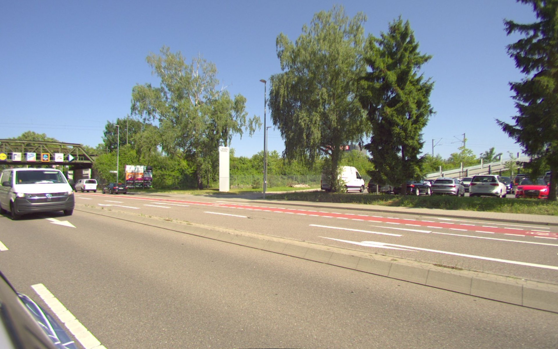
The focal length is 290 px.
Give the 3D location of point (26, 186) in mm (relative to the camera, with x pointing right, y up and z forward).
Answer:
(-10011, -520, 11713)

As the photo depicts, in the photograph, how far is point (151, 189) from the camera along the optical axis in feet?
153

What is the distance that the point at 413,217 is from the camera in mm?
13499

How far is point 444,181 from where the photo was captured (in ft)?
68.9

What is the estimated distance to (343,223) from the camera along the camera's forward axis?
34.6 ft

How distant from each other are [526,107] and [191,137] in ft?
114

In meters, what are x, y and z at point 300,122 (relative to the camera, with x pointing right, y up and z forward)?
(1.89, 3.70, 21.37)

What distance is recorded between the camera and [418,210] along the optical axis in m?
15.8

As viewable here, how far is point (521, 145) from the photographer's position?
15.9 meters

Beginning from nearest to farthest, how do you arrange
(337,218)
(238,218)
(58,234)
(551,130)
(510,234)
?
(58,234) < (510,234) < (238,218) < (337,218) < (551,130)

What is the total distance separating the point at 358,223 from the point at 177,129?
97.9ft

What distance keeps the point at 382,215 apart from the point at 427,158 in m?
6.62

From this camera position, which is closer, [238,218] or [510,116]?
[238,218]

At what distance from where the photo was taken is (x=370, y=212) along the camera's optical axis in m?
16.4

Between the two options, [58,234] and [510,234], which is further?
[510,234]

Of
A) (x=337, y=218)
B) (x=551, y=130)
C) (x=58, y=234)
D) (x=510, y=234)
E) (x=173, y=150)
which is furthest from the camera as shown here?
(x=173, y=150)

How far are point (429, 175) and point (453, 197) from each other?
1.99m

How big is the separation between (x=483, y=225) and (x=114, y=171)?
5428cm

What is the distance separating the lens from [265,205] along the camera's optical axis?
20.5m

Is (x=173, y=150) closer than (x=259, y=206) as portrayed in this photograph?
No

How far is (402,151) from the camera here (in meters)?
19.1

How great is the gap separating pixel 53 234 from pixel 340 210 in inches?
530

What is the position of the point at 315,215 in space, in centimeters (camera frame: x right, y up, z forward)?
(187, -186, 1315)
